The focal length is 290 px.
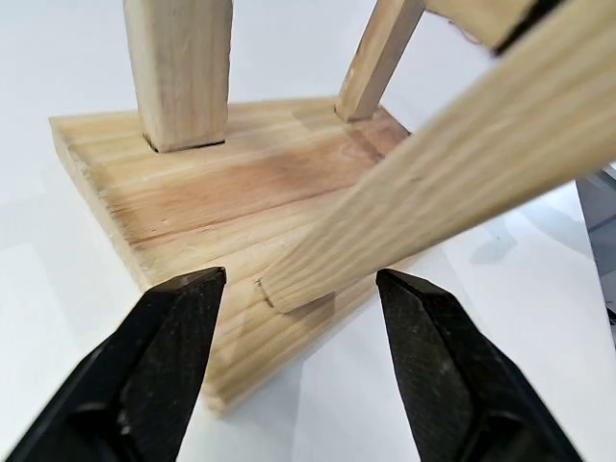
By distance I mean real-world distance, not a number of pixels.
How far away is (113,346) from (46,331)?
7.9 centimetres

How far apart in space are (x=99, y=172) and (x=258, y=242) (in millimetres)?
71

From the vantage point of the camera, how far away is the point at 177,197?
12.7 cm

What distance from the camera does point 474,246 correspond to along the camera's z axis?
0.850ft

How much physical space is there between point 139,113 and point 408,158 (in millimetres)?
131

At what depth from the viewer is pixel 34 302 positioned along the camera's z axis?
0.365 feet

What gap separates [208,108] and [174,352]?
12.7 cm

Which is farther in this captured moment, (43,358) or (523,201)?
(43,358)

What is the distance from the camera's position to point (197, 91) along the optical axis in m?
0.14

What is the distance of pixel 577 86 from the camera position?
4.7 cm

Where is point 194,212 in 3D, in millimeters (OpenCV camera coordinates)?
(-49, -17, 127)

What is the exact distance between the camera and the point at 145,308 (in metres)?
0.07

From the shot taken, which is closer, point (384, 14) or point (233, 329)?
point (233, 329)

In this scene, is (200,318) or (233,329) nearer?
(200,318)

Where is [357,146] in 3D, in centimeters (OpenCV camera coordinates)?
(3.7, -7.9, 21.9)

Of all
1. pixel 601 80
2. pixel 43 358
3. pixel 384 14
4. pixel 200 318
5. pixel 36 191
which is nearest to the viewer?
pixel 601 80

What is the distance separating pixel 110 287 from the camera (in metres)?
0.13

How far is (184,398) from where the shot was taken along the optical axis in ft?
0.23

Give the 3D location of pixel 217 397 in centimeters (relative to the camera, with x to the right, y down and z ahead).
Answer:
(-3.3, 5.4, 10.8)

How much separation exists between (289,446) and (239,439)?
21 mm

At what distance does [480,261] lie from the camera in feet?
0.82

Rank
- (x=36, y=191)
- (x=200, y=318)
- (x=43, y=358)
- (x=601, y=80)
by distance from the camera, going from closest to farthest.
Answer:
(x=601, y=80)
(x=200, y=318)
(x=43, y=358)
(x=36, y=191)

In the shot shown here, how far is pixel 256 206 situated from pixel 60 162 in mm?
100
